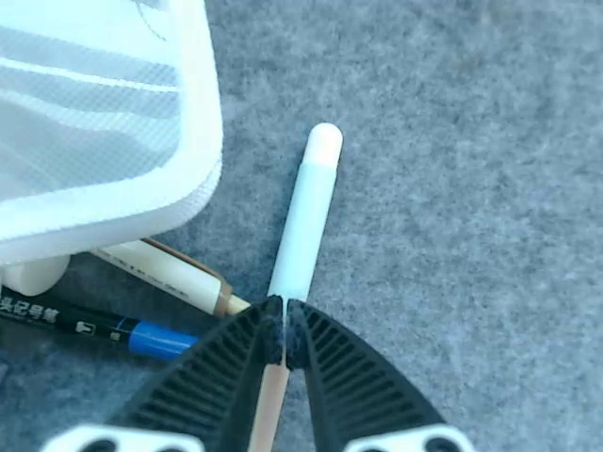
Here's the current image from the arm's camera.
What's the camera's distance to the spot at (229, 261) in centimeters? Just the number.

14.0

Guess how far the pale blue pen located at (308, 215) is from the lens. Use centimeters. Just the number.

13.2

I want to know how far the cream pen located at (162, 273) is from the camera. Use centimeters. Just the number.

12.8

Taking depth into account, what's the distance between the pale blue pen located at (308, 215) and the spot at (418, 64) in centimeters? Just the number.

6.6

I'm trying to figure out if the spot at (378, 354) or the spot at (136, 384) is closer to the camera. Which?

spot at (378, 354)

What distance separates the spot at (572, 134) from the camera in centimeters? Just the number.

14.0

